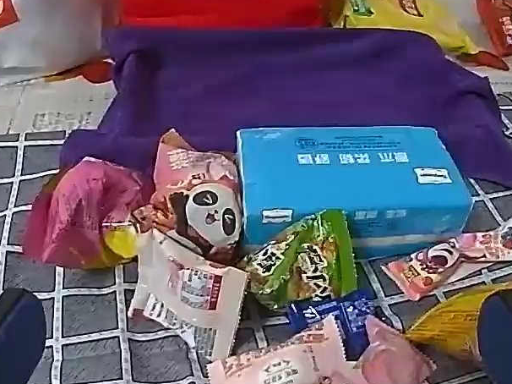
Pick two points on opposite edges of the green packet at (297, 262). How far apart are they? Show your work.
True size ≈ 4.5 cm
Endpoints: (290, 225), (305, 298)
Apparent size = sqrt((305 - 290)^2 + (298 - 225)^2) = 75 px
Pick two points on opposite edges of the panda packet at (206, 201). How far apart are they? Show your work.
True size ≈ 6.1 cm
Endpoints: (154, 178), (242, 218)
Apparent size = sqrt((242 - 154)^2 + (218 - 178)^2) = 97 px
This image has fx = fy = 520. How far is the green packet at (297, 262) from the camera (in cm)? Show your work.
Depth = focal length * true size / apparent size = 520 * 4.5 / 75 = 31.2 cm
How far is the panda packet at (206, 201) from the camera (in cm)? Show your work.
Depth = focal length * true size / apparent size = 520 * 6.1 / 97 = 32.7 cm
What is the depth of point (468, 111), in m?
0.465
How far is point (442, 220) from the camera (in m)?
0.338
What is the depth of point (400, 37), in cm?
58.3
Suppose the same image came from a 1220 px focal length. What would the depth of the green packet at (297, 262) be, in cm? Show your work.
Depth = focal length * true size / apparent size = 1220 * 4.5 / 75 = 73.2 cm
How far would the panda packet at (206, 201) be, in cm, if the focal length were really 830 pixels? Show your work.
Depth = focal length * true size / apparent size = 830 * 6.1 / 97 = 52.2 cm
